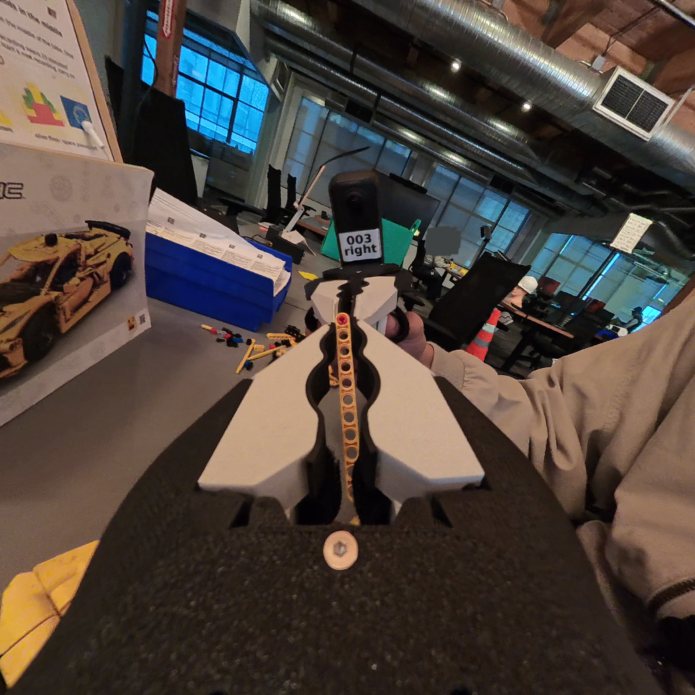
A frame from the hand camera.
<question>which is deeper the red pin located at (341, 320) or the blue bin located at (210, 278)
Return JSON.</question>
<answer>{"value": "blue bin"}</answer>
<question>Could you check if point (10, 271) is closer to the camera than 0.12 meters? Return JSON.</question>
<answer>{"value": false}</answer>
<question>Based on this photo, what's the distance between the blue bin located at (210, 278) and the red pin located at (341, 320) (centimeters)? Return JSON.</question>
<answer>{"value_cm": 38.5}</answer>
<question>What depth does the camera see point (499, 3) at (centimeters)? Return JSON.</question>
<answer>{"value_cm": 285.9}</answer>
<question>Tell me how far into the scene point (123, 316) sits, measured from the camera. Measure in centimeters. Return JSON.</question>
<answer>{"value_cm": 33.9}</answer>
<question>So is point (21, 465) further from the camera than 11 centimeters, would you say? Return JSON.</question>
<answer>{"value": true}</answer>
